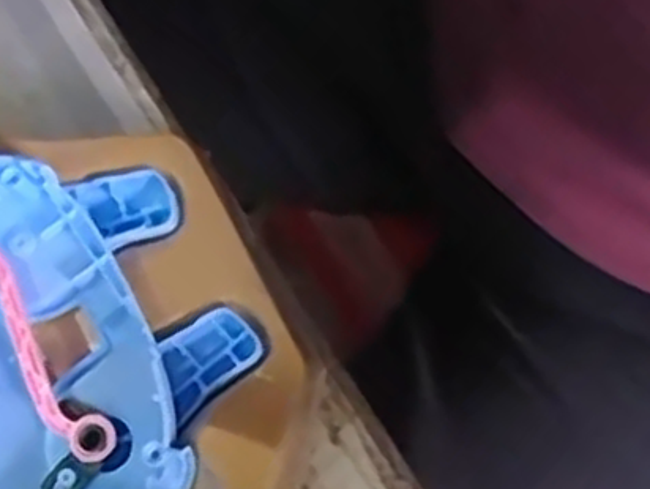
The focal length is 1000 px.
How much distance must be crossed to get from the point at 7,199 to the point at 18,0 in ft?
0.323

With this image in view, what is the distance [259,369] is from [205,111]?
290 millimetres

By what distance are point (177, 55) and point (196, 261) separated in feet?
0.905

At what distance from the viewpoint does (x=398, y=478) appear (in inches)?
12.87

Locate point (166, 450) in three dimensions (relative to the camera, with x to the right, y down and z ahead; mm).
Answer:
(-44, 57, 281)

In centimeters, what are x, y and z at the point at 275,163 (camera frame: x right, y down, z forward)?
(-2.8, -4.6, 56.7)

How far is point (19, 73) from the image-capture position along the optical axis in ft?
1.236

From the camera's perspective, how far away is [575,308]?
0.437m

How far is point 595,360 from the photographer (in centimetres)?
42.8

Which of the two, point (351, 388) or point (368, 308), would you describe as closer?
point (351, 388)

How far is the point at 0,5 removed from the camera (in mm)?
383

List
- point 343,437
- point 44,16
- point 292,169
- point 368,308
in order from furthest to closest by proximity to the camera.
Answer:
point 368,308 → point 292,169 → point 44,16 → point 343,437

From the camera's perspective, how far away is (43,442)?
0.307m

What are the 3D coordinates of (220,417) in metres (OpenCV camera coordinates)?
(-0.030, 0.049, 0.287)

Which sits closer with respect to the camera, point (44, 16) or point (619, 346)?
point (44, 16)

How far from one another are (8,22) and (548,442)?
10.84 inches

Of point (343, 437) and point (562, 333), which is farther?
point (562, 333)

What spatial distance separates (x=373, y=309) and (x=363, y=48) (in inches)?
15.49

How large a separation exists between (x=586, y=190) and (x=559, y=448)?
11.2cm

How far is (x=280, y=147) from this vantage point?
1.864 feet

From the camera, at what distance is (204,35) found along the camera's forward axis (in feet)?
1.869

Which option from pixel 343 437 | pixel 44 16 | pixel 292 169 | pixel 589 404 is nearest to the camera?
pixel 343 437

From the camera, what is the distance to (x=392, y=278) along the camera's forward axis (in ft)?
3.108
